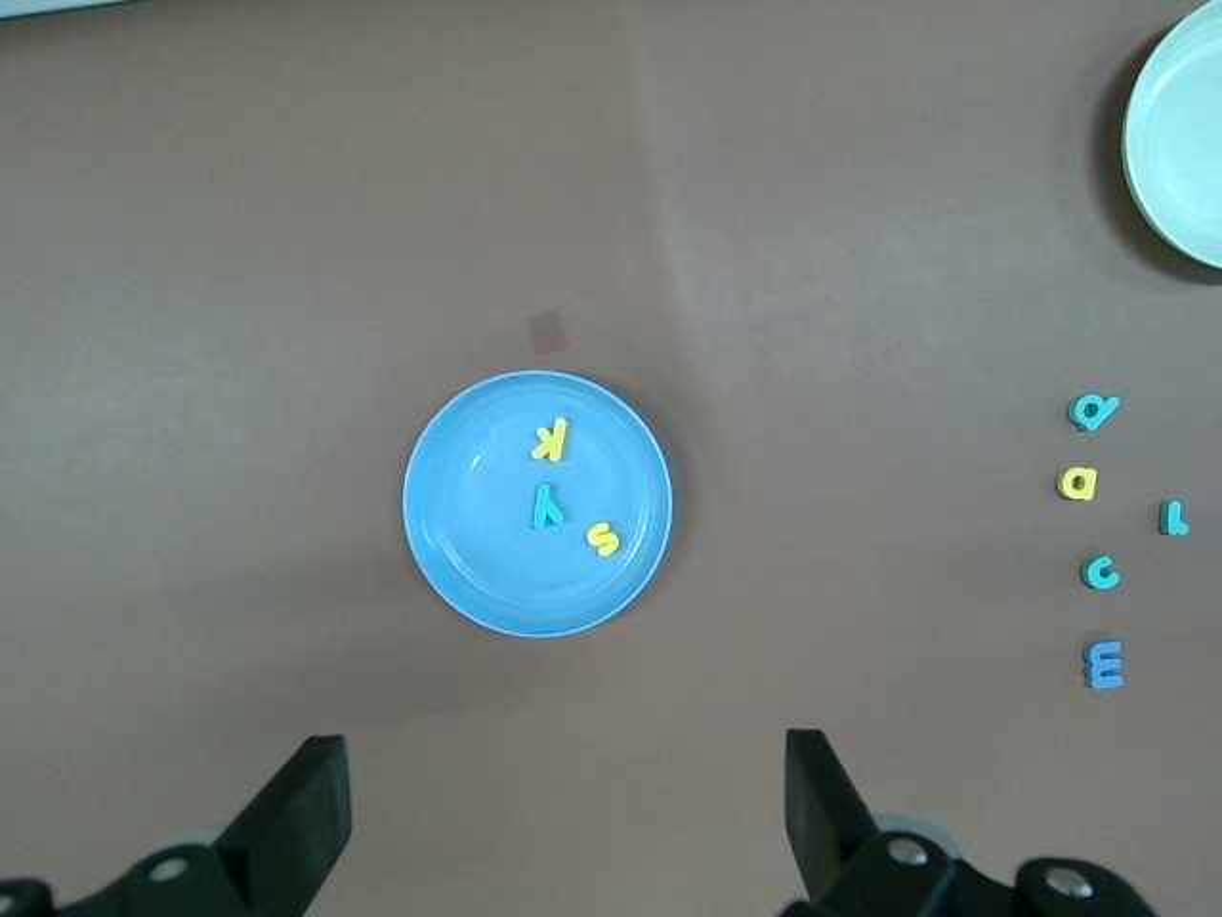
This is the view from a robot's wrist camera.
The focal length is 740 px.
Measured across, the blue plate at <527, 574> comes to 19.8 cm.
